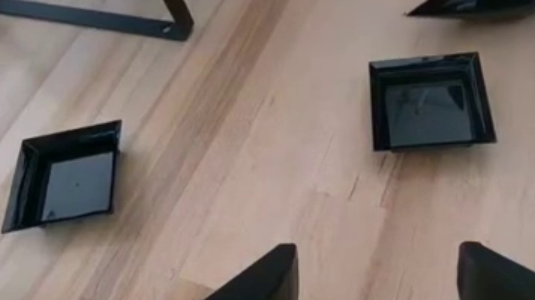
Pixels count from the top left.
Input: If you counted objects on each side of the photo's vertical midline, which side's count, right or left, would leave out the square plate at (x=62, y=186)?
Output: right
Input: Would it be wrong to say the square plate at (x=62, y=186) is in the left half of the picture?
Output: no
